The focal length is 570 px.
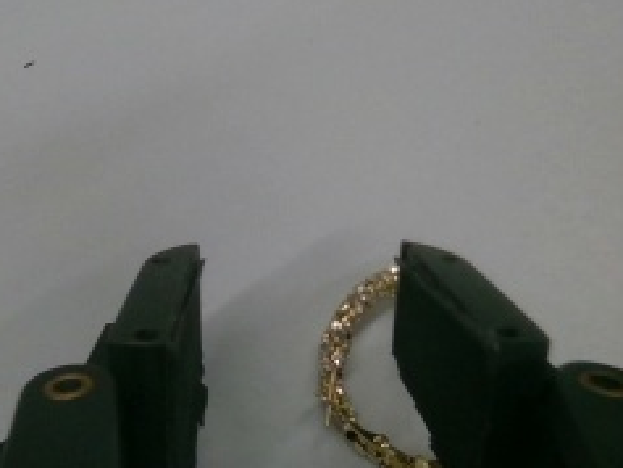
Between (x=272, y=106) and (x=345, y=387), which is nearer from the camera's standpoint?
(x=345, y=387)

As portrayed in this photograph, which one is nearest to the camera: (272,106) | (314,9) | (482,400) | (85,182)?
(482,400)

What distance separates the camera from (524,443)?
0.076m

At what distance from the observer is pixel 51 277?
0.123m

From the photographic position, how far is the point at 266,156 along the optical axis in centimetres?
14.9

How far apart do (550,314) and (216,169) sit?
86mm

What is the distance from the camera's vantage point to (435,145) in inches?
6.25

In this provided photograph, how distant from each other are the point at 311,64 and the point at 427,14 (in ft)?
0.146

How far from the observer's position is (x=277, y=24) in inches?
6.87

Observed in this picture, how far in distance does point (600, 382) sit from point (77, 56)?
0.149 m

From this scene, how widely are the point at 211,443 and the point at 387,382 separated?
0.128 feet

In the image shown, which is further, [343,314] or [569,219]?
[569,219]

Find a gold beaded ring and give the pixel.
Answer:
(353, 366)

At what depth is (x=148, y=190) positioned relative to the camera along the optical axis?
13.8 centimetres

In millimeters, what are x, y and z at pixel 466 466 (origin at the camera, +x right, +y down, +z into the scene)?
(21, 32, 79)

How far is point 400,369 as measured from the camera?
0.395ft

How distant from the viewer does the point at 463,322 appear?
8.0cm

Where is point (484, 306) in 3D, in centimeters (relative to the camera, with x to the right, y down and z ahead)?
(2.3, 1.0, 8.2)
